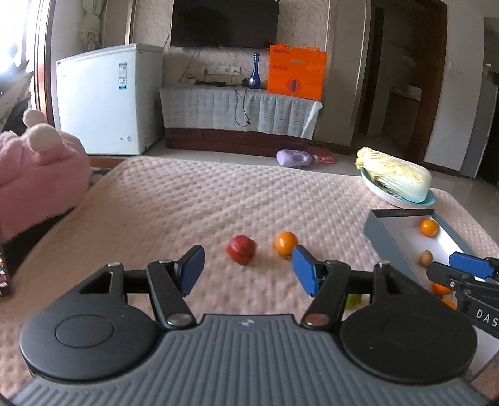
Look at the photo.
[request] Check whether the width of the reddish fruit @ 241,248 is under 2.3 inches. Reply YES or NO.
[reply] YES.
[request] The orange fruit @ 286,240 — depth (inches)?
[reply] 11.4
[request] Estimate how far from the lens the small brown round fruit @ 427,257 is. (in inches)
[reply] 10.5
